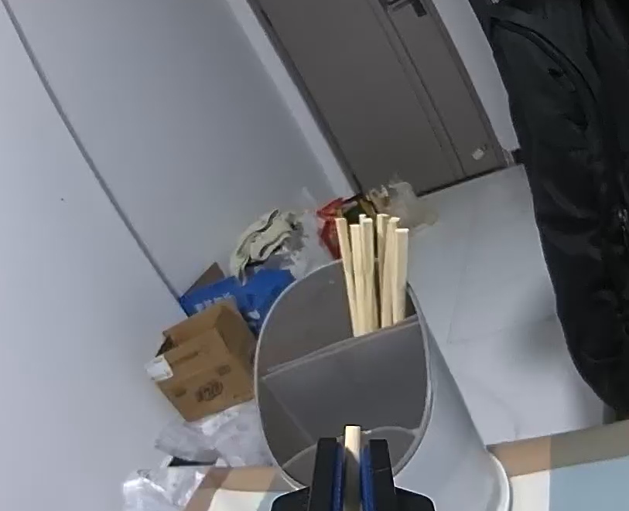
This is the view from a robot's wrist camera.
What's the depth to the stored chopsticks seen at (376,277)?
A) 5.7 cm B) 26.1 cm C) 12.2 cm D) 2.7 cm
B)
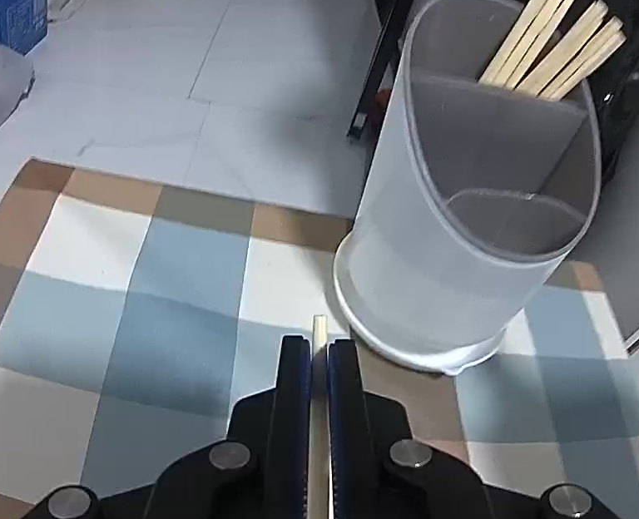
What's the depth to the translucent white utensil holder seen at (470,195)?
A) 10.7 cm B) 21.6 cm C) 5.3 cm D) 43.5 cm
B)
